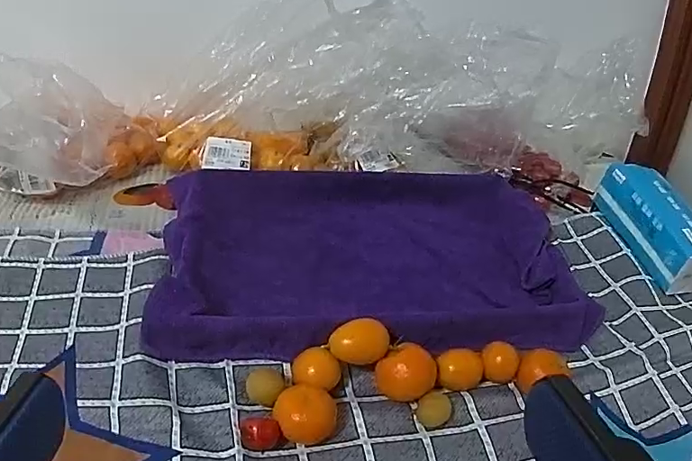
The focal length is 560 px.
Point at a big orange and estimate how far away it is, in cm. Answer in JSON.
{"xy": [406, 373], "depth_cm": 36.1}
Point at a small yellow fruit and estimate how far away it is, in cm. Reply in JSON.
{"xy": [432, 410], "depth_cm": 35.5}
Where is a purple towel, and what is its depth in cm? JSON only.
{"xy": [277, 259], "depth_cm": 49.3}
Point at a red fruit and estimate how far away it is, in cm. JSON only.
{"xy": [261, 434], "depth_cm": 33.3}
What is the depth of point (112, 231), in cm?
51.2
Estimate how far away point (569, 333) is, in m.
0.42
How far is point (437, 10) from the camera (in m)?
0.63
